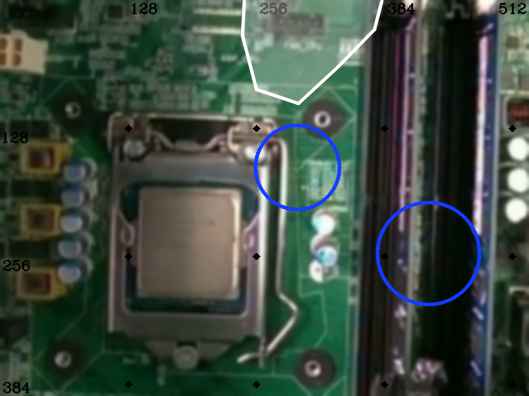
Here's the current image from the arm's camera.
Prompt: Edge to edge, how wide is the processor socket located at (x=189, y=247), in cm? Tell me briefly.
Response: Around 2.9 centimeters, I'd say.

